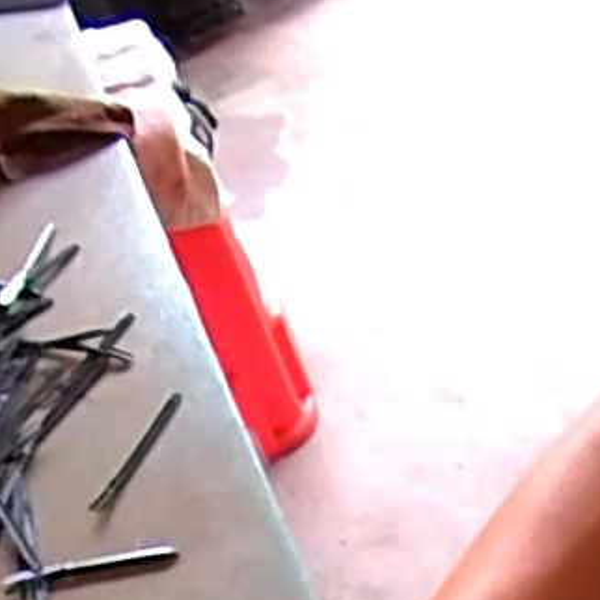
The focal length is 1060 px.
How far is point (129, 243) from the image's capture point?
2.548 ft

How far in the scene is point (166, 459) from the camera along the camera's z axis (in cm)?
61.9

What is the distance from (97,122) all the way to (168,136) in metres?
0.211

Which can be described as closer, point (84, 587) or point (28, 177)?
point (84, 587)

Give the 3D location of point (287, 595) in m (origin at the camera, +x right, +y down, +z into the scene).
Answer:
(-0.006, 0.151, 0.539)

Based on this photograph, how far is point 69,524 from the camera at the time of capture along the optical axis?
0.593 meters

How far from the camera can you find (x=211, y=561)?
56.0 cm

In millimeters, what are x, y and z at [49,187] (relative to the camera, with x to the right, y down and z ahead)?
(-188, -84, 829)

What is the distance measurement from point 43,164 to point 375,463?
589mm

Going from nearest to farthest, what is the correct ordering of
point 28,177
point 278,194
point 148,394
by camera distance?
point 148,394
point 28,177
point 278,194

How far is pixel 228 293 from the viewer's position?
1.190 metres

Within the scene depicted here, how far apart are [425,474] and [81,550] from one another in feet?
2.380

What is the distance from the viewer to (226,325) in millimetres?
1207

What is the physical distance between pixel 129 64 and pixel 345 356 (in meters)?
0.456

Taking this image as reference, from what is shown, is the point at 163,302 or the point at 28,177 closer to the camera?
the point at 163,302

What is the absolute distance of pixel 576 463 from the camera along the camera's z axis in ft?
1.052

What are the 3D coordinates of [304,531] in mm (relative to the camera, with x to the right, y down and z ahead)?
(6, 267, 1217)

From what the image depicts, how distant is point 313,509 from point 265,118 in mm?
719

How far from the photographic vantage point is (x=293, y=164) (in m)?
1.689

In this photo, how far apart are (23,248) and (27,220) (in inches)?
1.23

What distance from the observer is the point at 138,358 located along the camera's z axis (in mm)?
684

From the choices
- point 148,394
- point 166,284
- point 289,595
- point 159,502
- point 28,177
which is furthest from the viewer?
point 28,177
